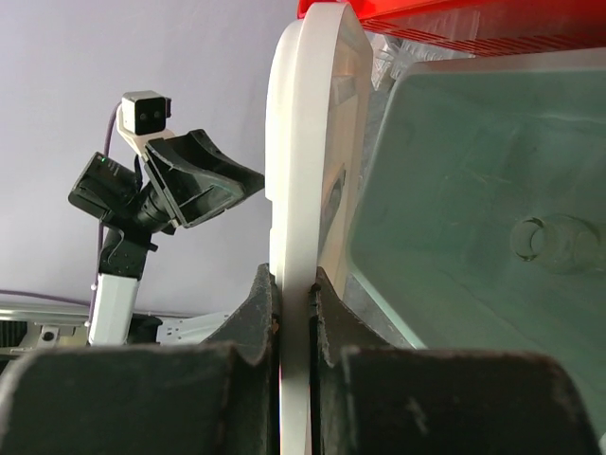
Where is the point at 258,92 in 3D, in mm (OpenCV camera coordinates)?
(-94, -296, 805)

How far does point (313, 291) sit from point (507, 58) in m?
0.219

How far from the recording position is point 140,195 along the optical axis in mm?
450

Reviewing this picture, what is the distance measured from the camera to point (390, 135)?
1.225 feet

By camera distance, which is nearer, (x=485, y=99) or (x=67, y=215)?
(x=485, y=99)

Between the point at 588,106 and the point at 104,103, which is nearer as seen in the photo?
the point at 588,106

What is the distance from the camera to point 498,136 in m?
0.390

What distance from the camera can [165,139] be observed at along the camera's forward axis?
40.1cm

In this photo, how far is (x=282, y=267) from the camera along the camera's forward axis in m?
0.115

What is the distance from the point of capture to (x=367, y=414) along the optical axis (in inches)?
1.22

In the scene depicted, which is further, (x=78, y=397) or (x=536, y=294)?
(x=536, y=294)

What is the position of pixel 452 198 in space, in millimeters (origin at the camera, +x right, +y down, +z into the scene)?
(168, -34, 411)

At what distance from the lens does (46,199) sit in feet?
2.586

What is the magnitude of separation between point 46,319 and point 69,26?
0.595 meters

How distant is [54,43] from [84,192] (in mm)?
443

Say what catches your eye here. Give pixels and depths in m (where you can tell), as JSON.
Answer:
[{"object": "clear glass flask", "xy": [549, 242]}, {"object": "box", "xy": [473, 171], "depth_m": 0.403}]

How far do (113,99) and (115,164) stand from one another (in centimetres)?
38.1

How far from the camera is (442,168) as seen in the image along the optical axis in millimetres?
398
